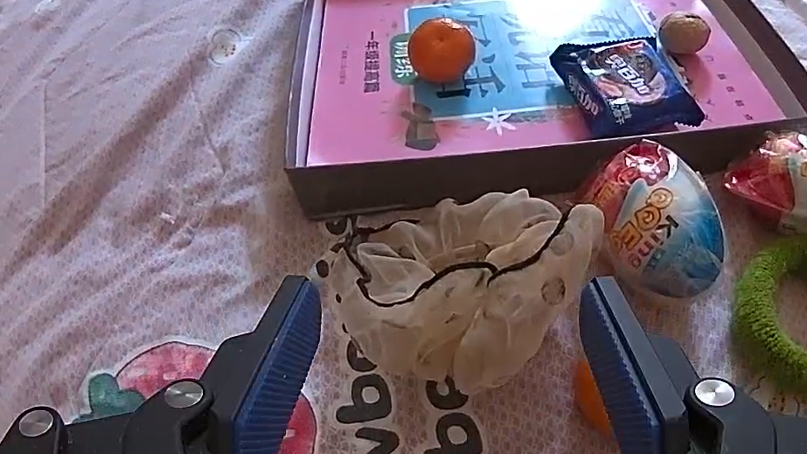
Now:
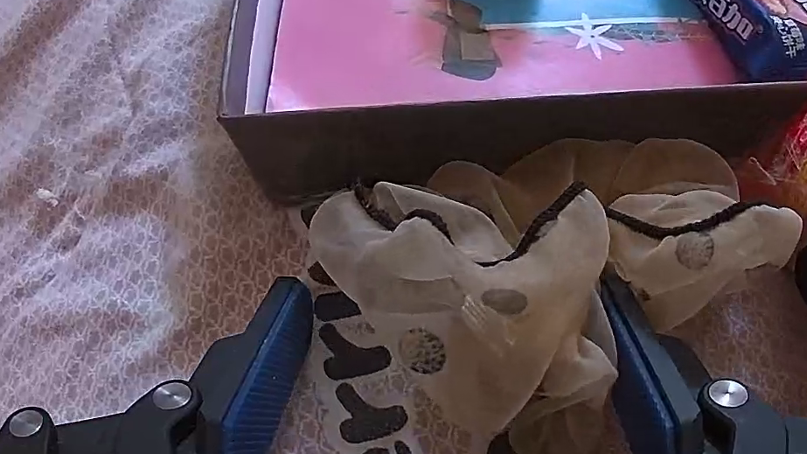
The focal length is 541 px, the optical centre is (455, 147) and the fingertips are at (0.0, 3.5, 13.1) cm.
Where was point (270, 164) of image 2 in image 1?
[308, 196]
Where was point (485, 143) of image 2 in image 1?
[422, 181]
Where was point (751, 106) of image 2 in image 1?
[588, 155]
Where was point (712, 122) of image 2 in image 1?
[562, 166]
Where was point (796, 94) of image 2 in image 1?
[611, 151]
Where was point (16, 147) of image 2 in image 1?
[142, 189]
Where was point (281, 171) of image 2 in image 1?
[315, 200]
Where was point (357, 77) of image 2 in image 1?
[357, 148]
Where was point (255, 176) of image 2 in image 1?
[300, 203]
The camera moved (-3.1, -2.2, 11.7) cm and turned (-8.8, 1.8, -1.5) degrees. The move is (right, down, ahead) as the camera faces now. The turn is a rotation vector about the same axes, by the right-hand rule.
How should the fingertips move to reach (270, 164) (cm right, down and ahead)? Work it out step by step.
Match in image 1: (308, 196)
Lens distortion: small
Corrected for the turn = (308, 196) rotated by (8.8, -1.8, 1.5) degrees = (290, 109)
Disparity in y = 109 - 164 = -55 px
Pixels from centre = 109 - 147 = -38 px
Depth = (focal length * move down - pixels from centre * move ahead) / disparity = (541 * (-2.2) - (-38) * 11.7) / (-55) = (-1190.2 - (-444.6)) / (-55) = -745.6 / (-55) = 13.6 cm
Right of the camera: about -4.8 cm
Down from the camera: about 0.5 cm
From the fingertips = (right, down, depth) - fingertips = (-4.8, 0.5, 13.6) - (0.0, 3.5, 13.1) = (-4.8, -3.0, 0.5) cm
Between the fingers? no
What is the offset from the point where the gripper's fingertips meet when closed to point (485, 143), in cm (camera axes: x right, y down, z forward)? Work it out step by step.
Match in image 1: (422, 181)
Lens distortion: small
Corrected for the turn = (422, 181) rotated by (8.8, -1.8, 1.5) degrees = (405, 97)
Disparity in x = 405 - 485 = -80 px
Pixels from centre = 405 - 455 = -50 px
Depth = (focal length * move right - pixels from centre * move ahead) / disparity = (541 * (-3.1) - (-50) * 11.7) / (-80) = (-1677.1 - (-585)) / (-80) = -1092.1 / (-80) = 13.7 cm
Right of the camera = (x - centre x) * depth / focal length = (485 - 455) * 13.7 / 541 = 0.8 cm
Down from the camera = (y - centre y) * depth / focal length = (143 - 147) * 13.7 / 541 = -0.1 cm
From the fingertips = (right, down, depth) - fingertips = (0.8, -0.1, 13.7) - (0.0, 3.5, 13.1) = (0.8, -3.6, 0.6) cm
Between the fingers? no
